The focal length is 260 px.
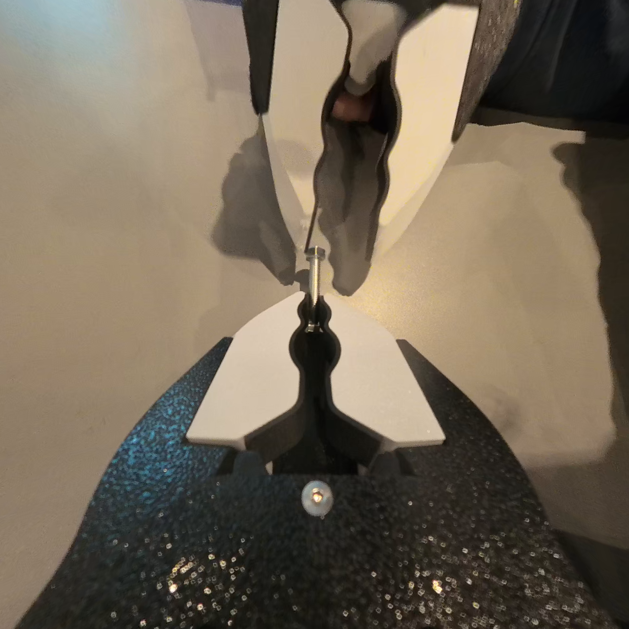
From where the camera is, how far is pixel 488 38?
9.5cm

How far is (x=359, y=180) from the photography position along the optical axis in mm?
174

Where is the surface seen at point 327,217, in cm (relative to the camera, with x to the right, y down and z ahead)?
(0.8, -6.0, 16.4)

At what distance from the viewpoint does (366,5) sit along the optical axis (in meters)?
0.11

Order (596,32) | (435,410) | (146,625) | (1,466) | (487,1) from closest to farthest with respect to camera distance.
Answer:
1. (146,625)
2. (435,410)
3. (487,1)
4. (1,466)
5. (596,32)

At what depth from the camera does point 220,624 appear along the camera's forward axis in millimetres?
37

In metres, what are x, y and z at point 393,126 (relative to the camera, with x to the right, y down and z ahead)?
(0.033, -0.078, 0.109)

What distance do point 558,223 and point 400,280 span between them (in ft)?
0.40

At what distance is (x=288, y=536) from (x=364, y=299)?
121 mm

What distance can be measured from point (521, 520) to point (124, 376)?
0.15 meters

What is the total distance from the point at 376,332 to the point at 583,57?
23.7 centimetres

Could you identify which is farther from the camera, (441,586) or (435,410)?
(435,410)

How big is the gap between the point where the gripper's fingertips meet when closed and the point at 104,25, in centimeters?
25.5

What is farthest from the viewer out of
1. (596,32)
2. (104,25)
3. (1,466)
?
(104,25)

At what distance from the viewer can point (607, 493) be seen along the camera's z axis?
0.13 metres

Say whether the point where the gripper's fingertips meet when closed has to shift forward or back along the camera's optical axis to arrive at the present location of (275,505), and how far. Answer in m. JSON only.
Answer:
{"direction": "back", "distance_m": 0.095}

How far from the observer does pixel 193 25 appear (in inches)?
7.81

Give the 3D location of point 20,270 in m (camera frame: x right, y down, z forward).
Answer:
(-0.154, -0.023, 0.139)

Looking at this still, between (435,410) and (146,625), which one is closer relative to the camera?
(146,625)

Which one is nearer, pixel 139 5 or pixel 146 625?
pixel 146 625

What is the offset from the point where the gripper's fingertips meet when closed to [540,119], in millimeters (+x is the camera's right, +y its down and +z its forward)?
(173, -140, 58)

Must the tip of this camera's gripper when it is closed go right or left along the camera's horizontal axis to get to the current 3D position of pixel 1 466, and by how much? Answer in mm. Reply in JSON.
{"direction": "left", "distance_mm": 137}

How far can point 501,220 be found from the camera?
0.17m

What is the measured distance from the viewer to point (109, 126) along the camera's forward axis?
16.8 cm

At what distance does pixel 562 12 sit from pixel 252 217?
0.22 metres

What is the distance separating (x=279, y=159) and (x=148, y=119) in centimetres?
12.9

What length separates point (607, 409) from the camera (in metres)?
0.14
